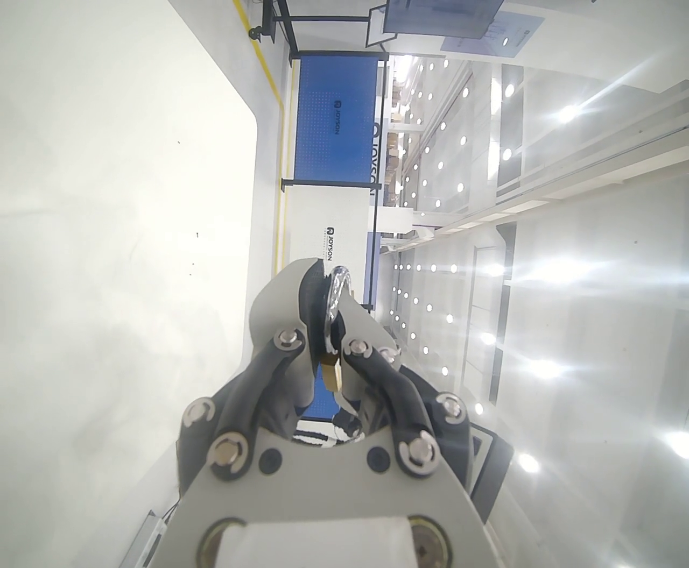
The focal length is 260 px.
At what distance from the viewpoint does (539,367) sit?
12.377ft

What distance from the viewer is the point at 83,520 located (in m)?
0.230

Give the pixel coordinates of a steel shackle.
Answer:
(335, 300)

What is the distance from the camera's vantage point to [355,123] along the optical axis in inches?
116.25

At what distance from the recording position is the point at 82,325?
0.738 feet

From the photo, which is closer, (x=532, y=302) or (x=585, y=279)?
(x=585, y=279)

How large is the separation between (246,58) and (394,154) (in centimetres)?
622.8

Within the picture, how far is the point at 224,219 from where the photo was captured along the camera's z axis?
0.481m

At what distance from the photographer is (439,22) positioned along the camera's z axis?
71.05 inches

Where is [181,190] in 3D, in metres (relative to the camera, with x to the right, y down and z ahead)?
(-0.212, -0.129, 0.349)

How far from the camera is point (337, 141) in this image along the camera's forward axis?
9.805 feet

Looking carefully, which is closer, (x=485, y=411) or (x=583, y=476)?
(x=583, y=476)

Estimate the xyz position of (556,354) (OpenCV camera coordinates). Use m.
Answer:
(3.163, 1.012, 3.526)

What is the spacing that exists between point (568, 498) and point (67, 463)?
16.839 feet

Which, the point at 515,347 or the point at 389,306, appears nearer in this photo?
the point at 515,347

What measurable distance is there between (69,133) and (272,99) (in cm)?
296.2

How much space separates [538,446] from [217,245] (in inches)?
204.63

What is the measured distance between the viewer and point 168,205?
1.067 feet
